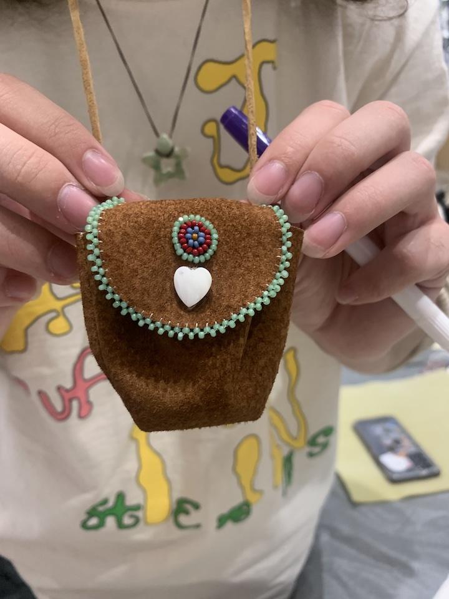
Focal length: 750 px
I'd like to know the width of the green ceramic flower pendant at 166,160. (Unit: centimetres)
It measures about 2.6 cm.

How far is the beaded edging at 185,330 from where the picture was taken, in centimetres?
That's 30.6 cm.

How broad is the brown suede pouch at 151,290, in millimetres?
It measures about 85 mm.

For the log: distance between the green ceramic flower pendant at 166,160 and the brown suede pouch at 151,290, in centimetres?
About 12.3 cm.

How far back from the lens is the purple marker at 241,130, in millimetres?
Roughly 343 mm.

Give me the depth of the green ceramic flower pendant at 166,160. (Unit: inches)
Around 15.9 in.

